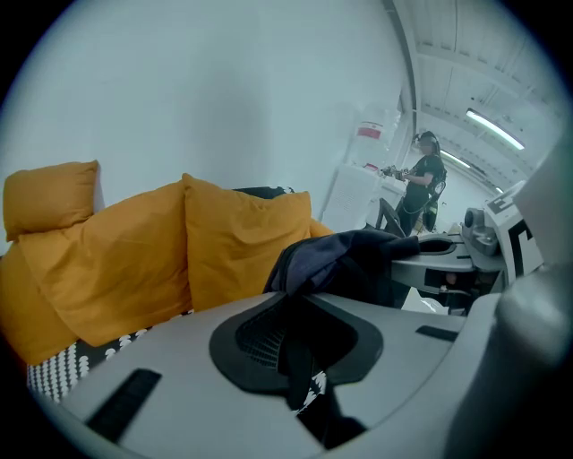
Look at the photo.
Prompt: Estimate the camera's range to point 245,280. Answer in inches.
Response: Approx. 13.6 in.

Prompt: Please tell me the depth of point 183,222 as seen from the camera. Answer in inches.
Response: Approx. 11.0 in.

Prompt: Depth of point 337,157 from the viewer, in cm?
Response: Approx. 88.6 cm.

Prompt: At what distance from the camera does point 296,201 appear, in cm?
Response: Approx. 55.8 cm.

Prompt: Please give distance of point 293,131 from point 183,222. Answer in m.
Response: Approx. 0.585 m.

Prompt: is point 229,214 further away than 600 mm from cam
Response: No.

